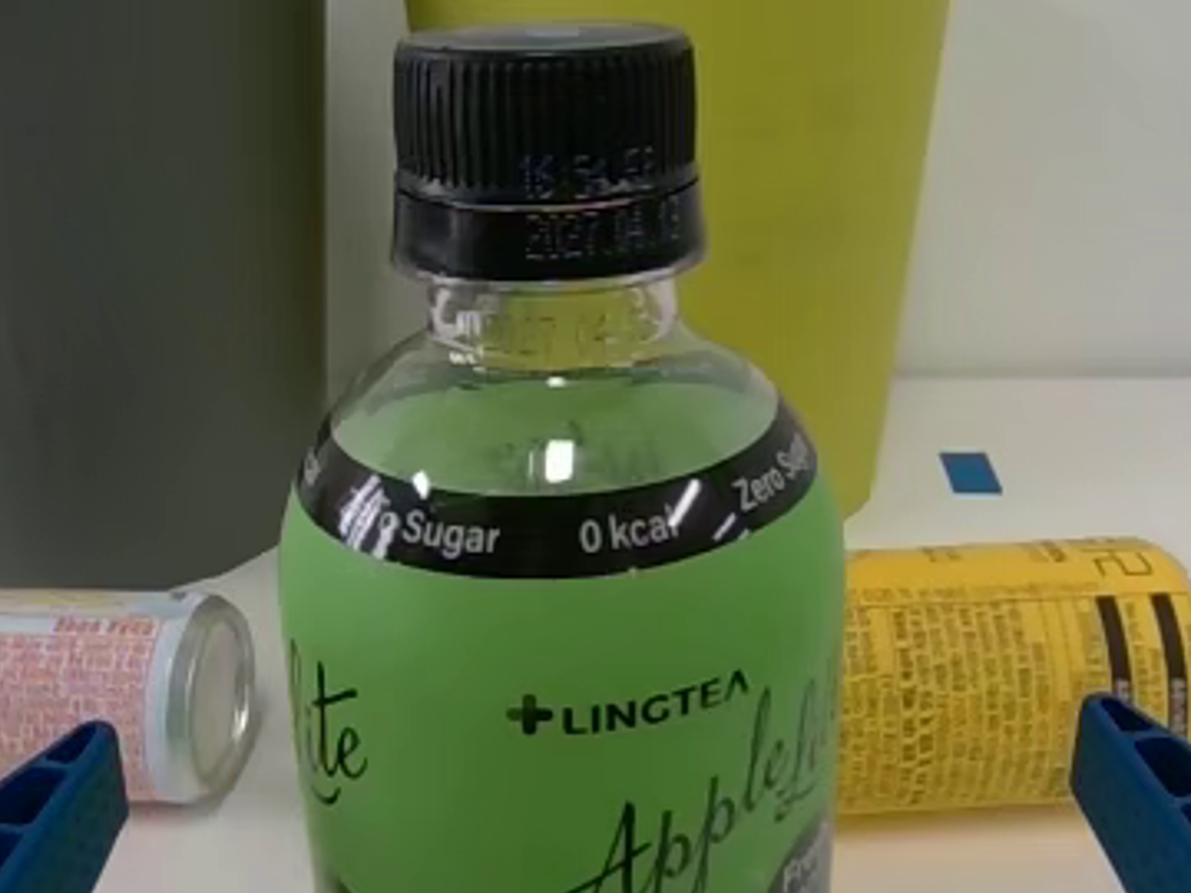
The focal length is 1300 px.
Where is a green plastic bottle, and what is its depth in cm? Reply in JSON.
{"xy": [564, 636], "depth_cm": 11.7}
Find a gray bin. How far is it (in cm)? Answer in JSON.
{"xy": [67, 223], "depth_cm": 37.4}
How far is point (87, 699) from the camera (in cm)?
31.0
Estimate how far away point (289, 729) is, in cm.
36.3
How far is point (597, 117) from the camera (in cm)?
11.6
